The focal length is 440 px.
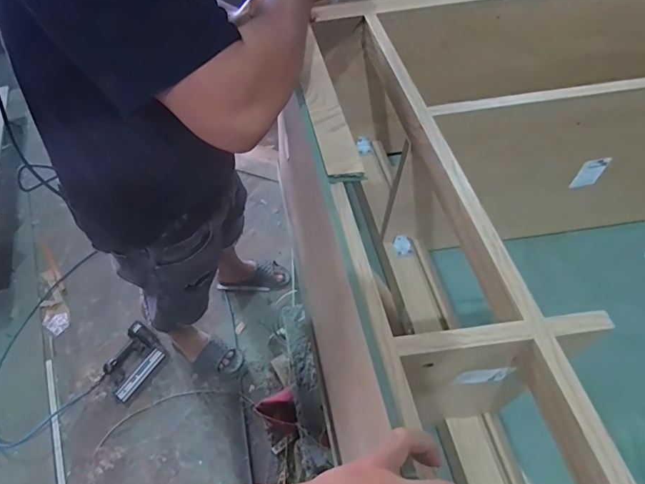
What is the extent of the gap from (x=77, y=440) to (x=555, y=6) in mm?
1598

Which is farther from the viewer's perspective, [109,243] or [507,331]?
[109,243]

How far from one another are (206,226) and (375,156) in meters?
0.374

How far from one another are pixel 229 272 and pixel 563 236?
1.077m

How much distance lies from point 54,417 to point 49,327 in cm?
33.3

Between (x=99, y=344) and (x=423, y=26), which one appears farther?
(x=99, y=344)

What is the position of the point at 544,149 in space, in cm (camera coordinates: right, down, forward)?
(30.6, -13.3, 68.1)

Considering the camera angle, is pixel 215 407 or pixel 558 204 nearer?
pixel 558 204

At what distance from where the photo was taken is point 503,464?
2.056 ft

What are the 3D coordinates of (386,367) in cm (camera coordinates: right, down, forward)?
(4.8, 10.2, 37.9)

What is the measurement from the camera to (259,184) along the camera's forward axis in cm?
194.5

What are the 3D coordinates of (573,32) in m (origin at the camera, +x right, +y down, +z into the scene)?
(0.392, -0.336, 0.768)

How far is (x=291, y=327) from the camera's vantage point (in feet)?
4.080

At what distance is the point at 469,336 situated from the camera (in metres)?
0.408

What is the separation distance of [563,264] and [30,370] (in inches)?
61.58

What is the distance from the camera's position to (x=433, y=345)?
15.95 inches

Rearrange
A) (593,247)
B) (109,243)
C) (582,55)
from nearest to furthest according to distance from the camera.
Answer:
1. (109,243)
2. (582,55)
3. (593,247)

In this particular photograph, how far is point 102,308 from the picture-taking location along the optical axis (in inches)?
60.22

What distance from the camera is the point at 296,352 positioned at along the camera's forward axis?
47.40 inches

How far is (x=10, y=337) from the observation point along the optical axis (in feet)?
4.653

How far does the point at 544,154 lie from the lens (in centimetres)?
69.2

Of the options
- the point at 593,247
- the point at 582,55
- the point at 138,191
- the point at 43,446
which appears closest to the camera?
the point at 138,191

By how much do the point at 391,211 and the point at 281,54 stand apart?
1.119 feet
